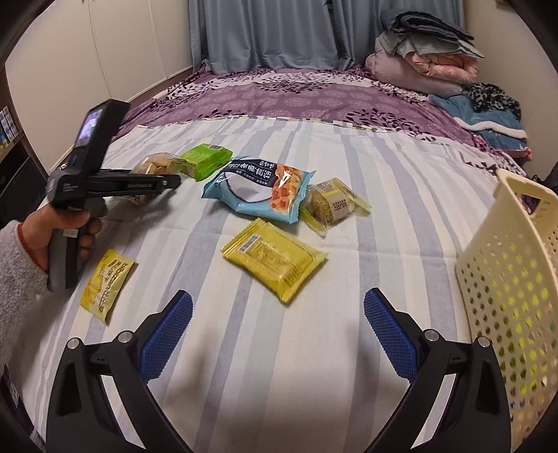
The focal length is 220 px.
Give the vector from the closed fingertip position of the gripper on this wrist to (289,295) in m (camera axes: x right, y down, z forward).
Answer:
(0.007, 0.012, 0.023)

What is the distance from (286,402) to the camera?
4.18 inches

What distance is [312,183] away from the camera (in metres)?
0.252

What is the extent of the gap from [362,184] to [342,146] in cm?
11.4

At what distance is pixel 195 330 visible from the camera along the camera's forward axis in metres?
0.144

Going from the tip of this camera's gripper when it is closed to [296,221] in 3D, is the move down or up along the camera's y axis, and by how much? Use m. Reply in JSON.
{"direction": "up", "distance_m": 0.044}

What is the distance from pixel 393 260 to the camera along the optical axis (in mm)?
170

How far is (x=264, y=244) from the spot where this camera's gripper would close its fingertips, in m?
0.057

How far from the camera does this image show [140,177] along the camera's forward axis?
18.3 centimetres

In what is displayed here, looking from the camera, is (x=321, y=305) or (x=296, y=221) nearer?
(x=321, y=305)

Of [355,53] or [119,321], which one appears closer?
[119,321]

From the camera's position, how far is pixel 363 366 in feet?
0.386

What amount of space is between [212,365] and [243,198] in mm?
153

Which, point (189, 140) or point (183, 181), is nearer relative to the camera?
point (183, 181)

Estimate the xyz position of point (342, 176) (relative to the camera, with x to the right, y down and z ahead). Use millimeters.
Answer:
(82, -69, 260)

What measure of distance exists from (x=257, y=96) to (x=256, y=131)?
47.6 cm

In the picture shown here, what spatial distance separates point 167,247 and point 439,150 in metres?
0.673

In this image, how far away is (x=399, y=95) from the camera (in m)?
0.744

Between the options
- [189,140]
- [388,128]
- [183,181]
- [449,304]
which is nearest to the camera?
[449,304]

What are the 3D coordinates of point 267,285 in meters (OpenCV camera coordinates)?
(-0.009, 0.044, 0.167)

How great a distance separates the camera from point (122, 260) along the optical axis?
0.592ft

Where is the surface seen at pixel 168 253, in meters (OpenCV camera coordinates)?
(-0.109, 0.023, 0.194)

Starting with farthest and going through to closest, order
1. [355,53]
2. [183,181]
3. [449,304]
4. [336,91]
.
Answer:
[355,53] > [336,91] > [183,181] > [449,304]

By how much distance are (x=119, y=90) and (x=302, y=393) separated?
47.05 inches

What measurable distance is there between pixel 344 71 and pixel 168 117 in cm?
101.6

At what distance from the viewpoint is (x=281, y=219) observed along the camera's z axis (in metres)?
0.193

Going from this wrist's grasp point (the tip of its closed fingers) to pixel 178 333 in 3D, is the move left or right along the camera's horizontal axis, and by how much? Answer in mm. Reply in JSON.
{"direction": "left", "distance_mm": 50}
